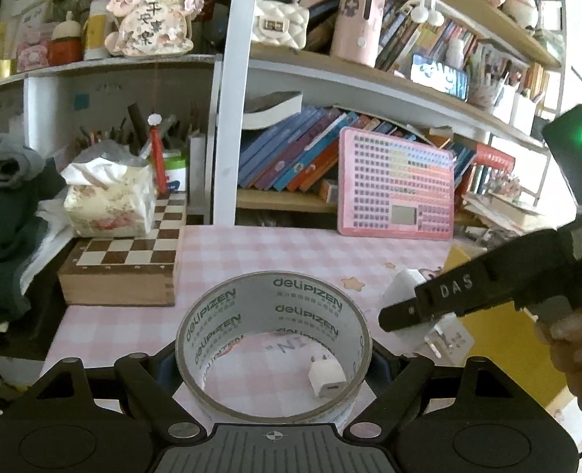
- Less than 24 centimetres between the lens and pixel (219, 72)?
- No
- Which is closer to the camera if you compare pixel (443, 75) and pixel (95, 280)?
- Pixel (95, 280) is the nearer one.
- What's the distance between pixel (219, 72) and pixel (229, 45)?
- Just about 6.0 centimetres.
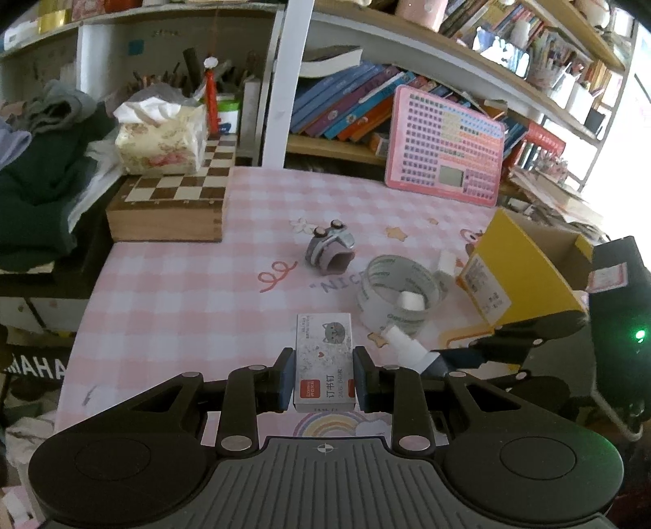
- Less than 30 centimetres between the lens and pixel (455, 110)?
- No
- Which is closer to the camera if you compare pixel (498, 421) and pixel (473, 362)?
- Pixel (498, 421) is the nearer one.
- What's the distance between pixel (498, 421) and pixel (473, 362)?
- Just about 17.6 centimetres.
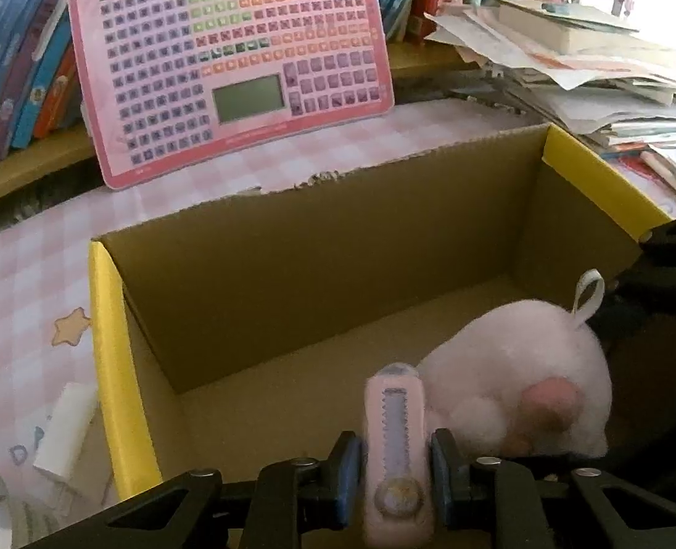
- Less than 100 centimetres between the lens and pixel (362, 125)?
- Yes
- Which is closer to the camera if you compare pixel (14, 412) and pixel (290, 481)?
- Pixel (290, 481) is the nearer one.
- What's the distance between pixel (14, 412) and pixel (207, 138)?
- Just about 30.3 centimetres.
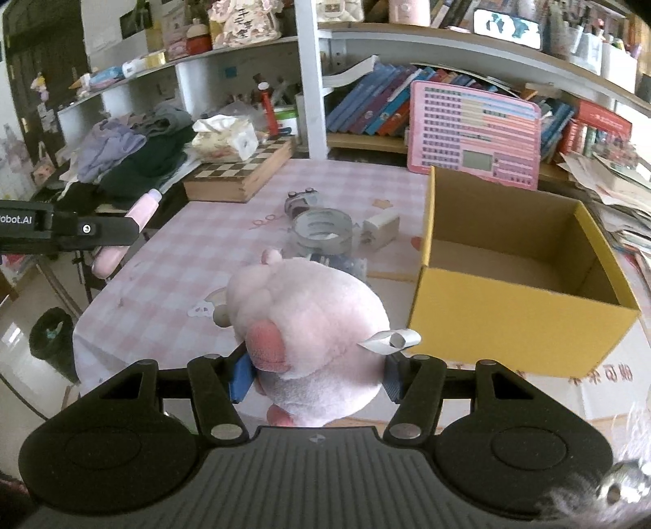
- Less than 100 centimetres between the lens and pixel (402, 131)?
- Yes
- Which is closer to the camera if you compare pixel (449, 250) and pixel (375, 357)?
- Pixel (375, 357) is the nearer one.
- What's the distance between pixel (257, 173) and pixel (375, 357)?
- Just about 54.1 centimetres.
